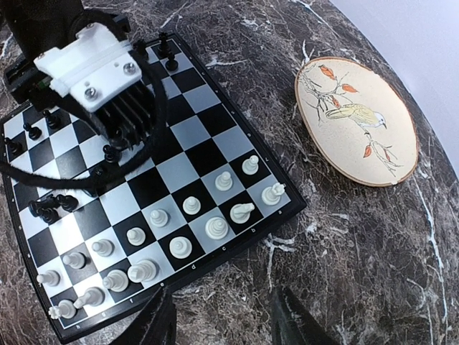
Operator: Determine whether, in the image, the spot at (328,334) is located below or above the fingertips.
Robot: below
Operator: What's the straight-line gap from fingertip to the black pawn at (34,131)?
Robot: 26.8 centimeters
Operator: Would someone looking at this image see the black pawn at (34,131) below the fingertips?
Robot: no
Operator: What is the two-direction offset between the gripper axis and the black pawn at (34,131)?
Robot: left: 21.5 centimeters and up: 3.5 centimeters
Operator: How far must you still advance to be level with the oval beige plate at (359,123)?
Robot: 22.5 centimeters
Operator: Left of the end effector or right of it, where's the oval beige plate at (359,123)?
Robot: right
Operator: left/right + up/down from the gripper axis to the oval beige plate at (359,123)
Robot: right: 17.9 centimeters and up: 2.2 centimeters
